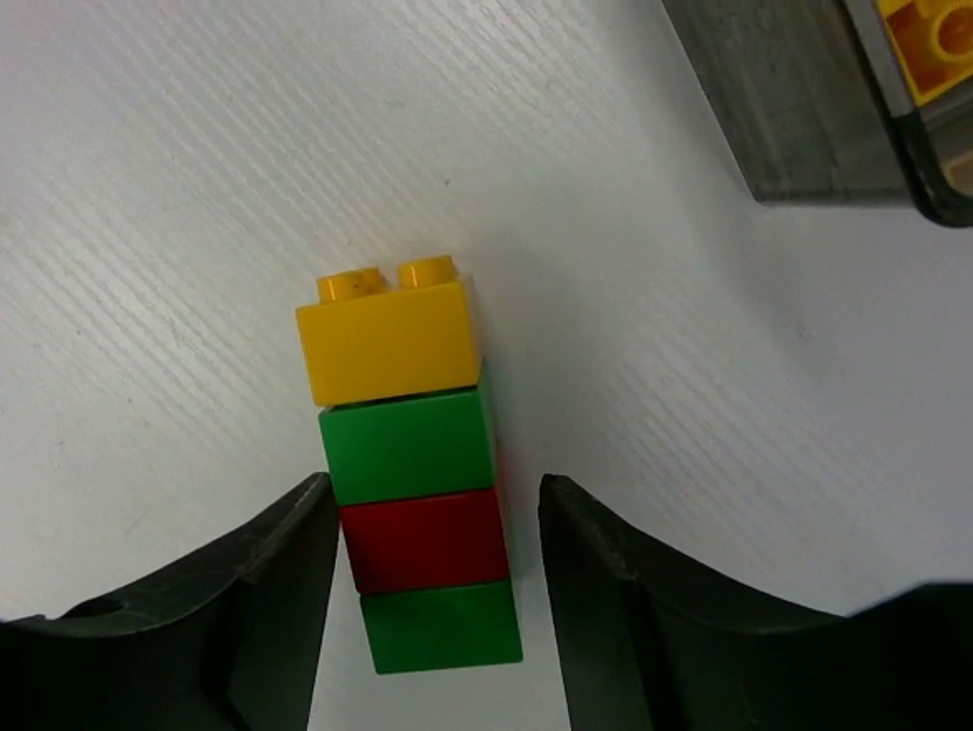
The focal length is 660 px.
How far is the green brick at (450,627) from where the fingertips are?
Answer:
Estimated at 31 mm.
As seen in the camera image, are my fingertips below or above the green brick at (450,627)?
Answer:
The fingertips appear above the green brick at (450,627) in the camera image.
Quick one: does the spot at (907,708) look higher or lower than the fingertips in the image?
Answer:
In the image, the spot at (907,708) appears lower than the fingertips.
